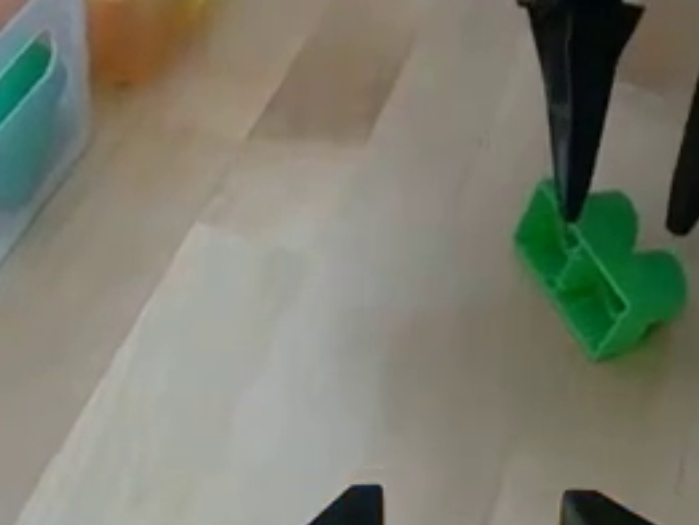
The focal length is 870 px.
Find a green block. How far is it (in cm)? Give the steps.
Position in the image: (617, 287)
Edge pixels: (548, 293), (635, 232)
Size in pixels = sqrt((635 - 548)**2 + (293 - 232)**2) = 106 px
Real size ~ 3.8 cm
Depth = focal length * real size / size in pixels = 870 * 3.8 / 106 = 31.2 cm
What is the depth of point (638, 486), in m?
0.293
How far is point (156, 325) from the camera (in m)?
0.311
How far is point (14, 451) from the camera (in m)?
0.280
